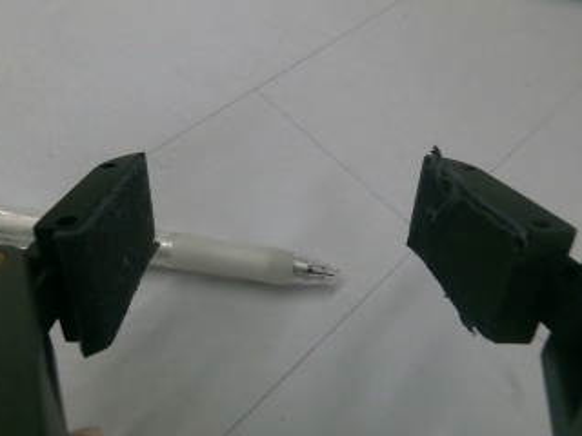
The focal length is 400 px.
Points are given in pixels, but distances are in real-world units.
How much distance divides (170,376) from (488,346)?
99 millimetres

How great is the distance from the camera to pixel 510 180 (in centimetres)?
16.2

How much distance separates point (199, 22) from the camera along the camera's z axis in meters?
0.187

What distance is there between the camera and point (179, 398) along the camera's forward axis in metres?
0.110

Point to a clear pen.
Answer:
[191,255]

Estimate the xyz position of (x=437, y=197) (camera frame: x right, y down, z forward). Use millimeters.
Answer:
(36, -5, 100)

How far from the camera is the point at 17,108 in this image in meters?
0.151

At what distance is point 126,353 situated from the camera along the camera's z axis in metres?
0.114

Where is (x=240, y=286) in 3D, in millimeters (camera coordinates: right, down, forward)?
(-17, 22, 129)

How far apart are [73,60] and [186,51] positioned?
5.0cm

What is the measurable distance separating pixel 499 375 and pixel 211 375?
0.287 feet

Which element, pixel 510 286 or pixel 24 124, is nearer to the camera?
pixel 510 286

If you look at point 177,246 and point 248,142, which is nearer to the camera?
point 177,246

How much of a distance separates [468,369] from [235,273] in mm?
77

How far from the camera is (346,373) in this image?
0.120 meters

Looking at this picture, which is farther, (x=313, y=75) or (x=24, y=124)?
(x=313, y=75)

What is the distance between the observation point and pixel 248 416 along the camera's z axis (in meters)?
0.111

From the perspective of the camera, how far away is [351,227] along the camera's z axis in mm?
144
